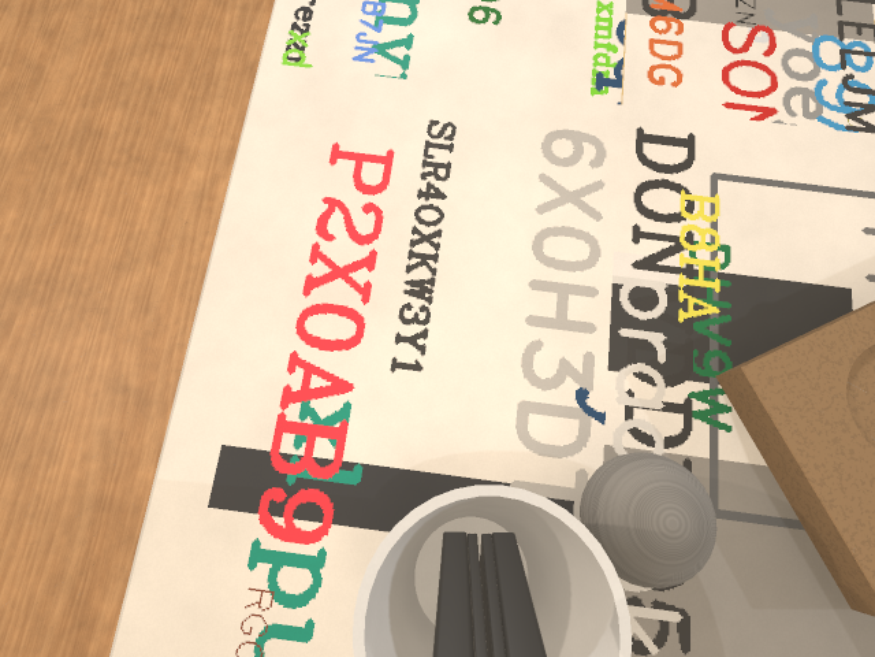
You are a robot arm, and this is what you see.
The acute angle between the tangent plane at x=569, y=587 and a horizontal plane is 82 degrees.
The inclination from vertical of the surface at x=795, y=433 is 90 degrees.
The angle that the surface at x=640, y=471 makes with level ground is 49 degrees.
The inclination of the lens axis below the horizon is 75 degrees.
